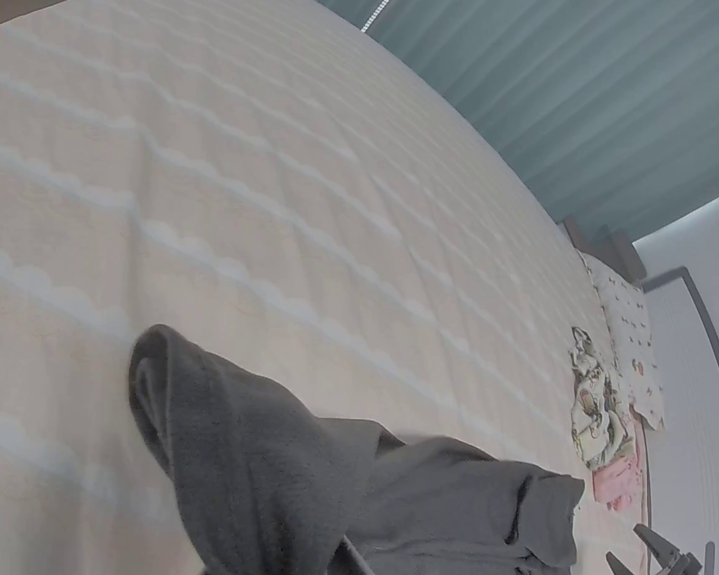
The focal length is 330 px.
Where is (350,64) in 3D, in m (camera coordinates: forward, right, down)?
(0.625, 0.001, -0.458)

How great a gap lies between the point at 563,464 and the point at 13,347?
64.9 centimetres

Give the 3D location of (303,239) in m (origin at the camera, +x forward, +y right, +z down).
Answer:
(0.269, -0.045, -0.041)

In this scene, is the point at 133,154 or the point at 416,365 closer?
the point at 133,154

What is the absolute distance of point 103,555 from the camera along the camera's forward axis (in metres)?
0.085

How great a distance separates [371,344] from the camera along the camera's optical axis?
0.263 m

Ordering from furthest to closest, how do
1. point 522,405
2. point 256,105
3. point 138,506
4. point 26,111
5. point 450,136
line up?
point 450,136
point 522,405
point 256,105
point 26,111
point 138,506

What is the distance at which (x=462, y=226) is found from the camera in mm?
516

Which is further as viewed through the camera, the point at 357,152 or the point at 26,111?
the point at 357,152

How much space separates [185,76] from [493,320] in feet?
1.542

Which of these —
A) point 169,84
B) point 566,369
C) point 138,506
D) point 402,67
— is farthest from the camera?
point 402,67

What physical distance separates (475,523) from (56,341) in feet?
1.109

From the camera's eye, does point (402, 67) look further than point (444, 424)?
Yes

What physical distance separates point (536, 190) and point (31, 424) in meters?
1.911

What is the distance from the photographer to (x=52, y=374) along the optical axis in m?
0.109

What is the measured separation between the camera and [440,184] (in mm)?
548

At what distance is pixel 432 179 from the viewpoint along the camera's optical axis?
21.02 inches

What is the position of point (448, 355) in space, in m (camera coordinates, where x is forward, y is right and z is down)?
(0.330, 0.092, 0.067)

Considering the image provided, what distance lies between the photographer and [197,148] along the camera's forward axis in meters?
0.245

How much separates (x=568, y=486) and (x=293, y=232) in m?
0.472

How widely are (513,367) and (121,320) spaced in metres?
0.448

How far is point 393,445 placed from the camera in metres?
0.215

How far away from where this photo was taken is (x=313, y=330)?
23.1cm
